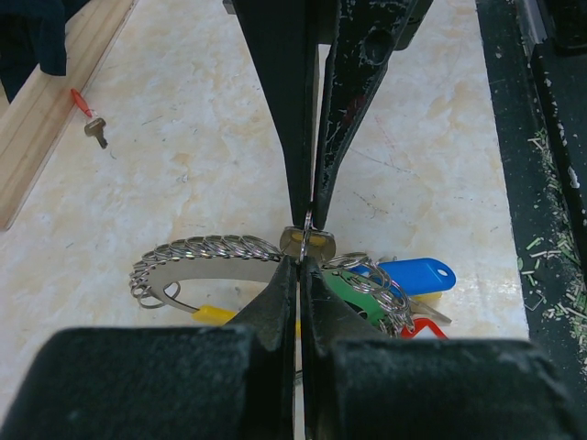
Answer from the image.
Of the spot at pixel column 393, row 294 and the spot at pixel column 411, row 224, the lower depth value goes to the spot at pixel column 393, row 294.
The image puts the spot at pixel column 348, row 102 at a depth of 108mm.
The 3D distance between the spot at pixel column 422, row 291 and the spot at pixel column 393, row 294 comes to 28mm.
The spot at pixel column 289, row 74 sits 104mm from the camera.
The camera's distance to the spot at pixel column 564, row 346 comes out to 212mm.
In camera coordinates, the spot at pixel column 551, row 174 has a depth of 267mm.
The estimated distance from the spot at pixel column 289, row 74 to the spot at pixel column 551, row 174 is 253mm.
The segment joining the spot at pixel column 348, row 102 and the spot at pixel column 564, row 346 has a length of 209mm.
